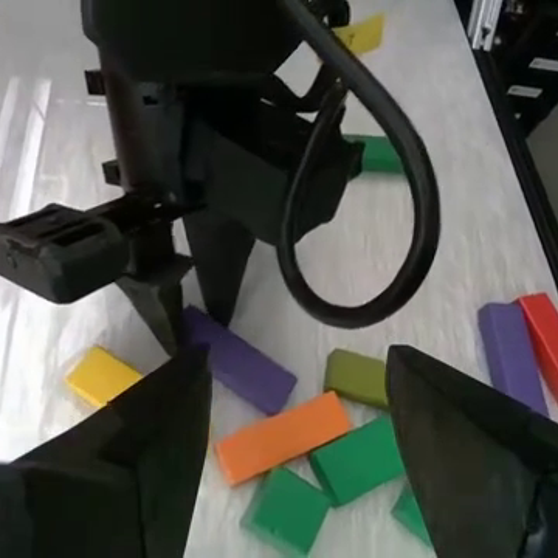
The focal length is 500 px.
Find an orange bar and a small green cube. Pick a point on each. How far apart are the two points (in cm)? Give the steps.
Orange bar: at (275, 440), depth: about 26.2 cm
Small green cube: at (354, 371), depth: about 28.8 cm
Difference across the image: about 5.7 cm
Depth difference = 28.8 - 26.2 = 2.6 cm
Straight-line distance = sqrt(difference across the image^2 + depth difference^2) = sqrt(5.7^2 + 2.6^2) = 6.3 cm
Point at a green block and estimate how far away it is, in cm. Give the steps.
Location: (289, 506)
Opposite edges: (256, 491), (318, 533)
Apparent size = sqrt((318 - 256)^2 + (533 - 491)^2) = 75 px
Real size: about 3.4 cm
Depth = focal length * real size / apparent size = 500 * 3.4 / 75 = 22.7 cm
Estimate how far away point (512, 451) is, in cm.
6.2
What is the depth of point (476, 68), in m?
0.473
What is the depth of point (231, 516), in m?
0.255
